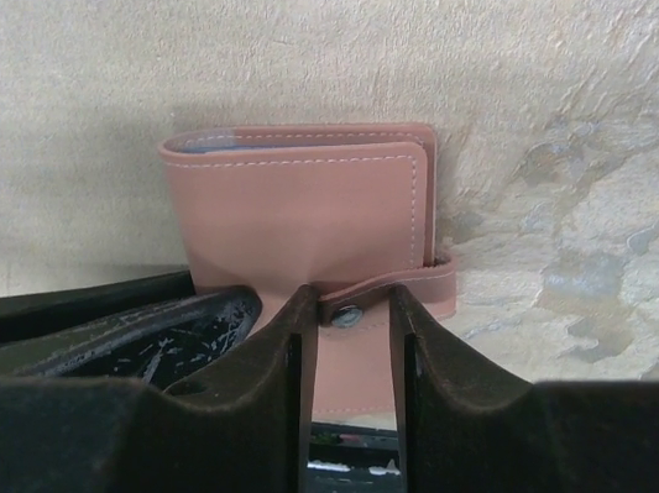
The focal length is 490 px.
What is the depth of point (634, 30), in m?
0.115
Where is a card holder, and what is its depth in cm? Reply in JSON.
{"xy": [323, 206], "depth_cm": 13.8}
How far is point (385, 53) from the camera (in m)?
0.126
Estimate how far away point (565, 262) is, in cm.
15.2
